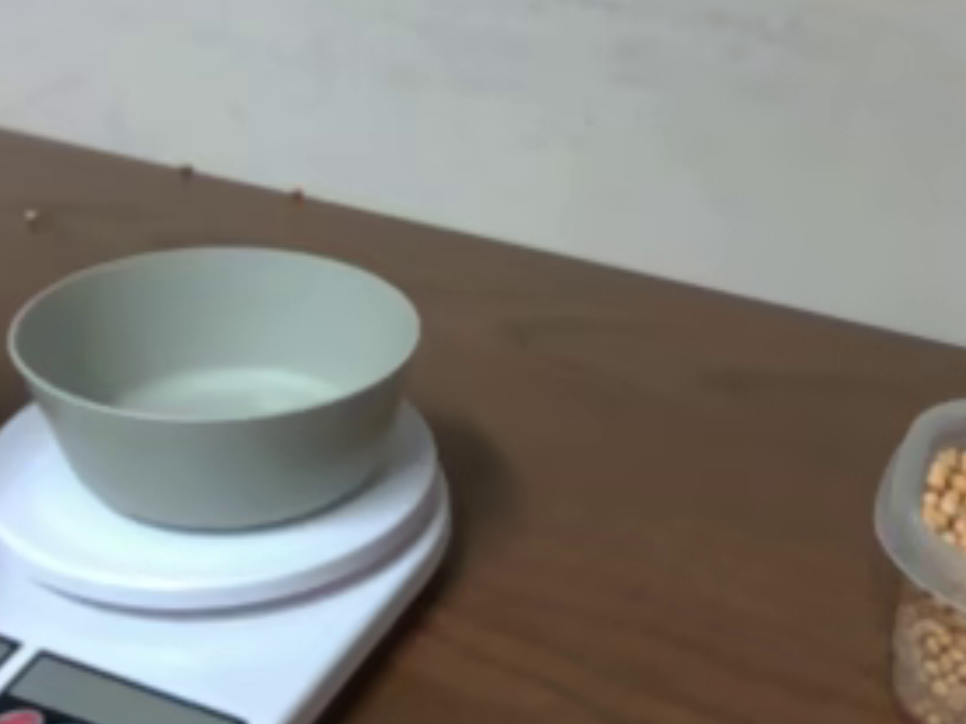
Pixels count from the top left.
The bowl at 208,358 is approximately ninety-seven millimetres in width.
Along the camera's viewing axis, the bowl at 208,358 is three hundred ninety-two millimetres out.
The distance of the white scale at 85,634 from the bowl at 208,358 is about one hundred seventeen millimetres.
